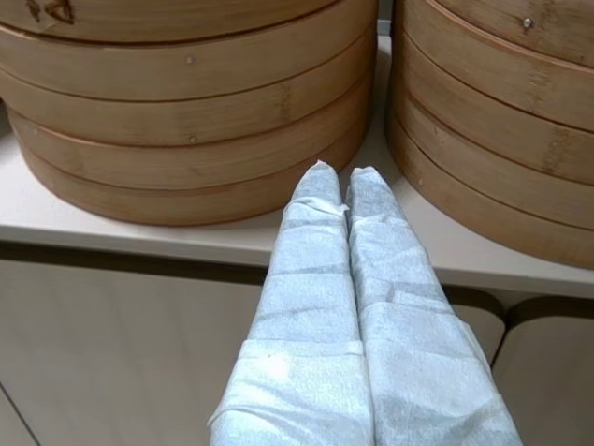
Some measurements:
- Give me the depth of the open steamer at <176, 55>. In inches, please. A rough figure will do.
- 12 inches.
- When you look at this photo, can you tell me which of the two, point <160, 406> or point <116, 263>, is positioned farther away from the camera that took it?
- Point <160, 406>.
- Say the depth of point <11, 19>. In inches, please. A rough figure will do.
- 12 inches.
- For this image, determine the depth of point <269, 215>. In inches, please. A rough figure will do.
- 16 inches.
- How much is the distance from the open steamer at <176, 55> to point <149, 230>? In inches, please. A rough figure will do.
- 5 inches.
- What's the camera's distance to point <183, 197>? In inches, please. A rough figure will do.
- 15 inches.
- What is the depth value of point <149, 230>? In inches, please. A rough figure will do.
- 16 inches.
